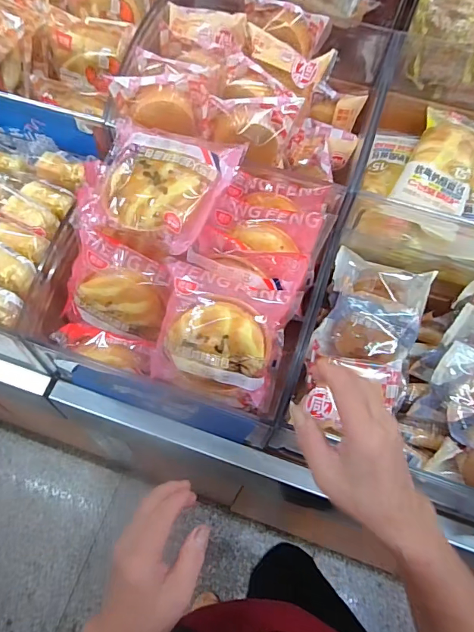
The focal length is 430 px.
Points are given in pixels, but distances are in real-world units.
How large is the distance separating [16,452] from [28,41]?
3.634ft

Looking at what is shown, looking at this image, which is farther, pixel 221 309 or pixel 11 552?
pixel 11 552

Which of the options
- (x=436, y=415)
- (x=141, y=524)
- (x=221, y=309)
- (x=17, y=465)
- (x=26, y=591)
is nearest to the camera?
(x=141, y=524)

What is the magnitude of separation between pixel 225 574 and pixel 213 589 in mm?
48

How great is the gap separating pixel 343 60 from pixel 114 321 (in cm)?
51.2

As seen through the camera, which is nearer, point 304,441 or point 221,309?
point 304,441

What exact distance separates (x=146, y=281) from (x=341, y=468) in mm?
265

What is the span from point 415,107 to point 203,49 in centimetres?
30.8

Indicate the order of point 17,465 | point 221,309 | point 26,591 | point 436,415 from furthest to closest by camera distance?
point 17,465
point 26,591
point 436,415
point 221,309

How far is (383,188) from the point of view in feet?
1.93

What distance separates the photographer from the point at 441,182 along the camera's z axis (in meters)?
0.55

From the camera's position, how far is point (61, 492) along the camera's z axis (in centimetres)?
120.6

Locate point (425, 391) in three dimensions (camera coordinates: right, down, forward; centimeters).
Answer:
(22.6, 9.2, 51.6)

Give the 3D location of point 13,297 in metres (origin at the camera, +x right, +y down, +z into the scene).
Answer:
(-0.251, -0.021, 0.472)

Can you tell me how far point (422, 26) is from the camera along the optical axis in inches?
22.00

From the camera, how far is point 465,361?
489 millimetres

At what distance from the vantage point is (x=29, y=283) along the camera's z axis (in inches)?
18.93

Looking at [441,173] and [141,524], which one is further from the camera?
[441,173]

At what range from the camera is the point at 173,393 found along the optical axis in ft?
1.61

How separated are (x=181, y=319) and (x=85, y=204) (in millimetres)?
155

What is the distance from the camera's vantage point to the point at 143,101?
49.2 centimetres

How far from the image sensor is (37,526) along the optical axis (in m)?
1.16

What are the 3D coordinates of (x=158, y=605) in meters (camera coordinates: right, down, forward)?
(-0.060, 0.220, 0.314)
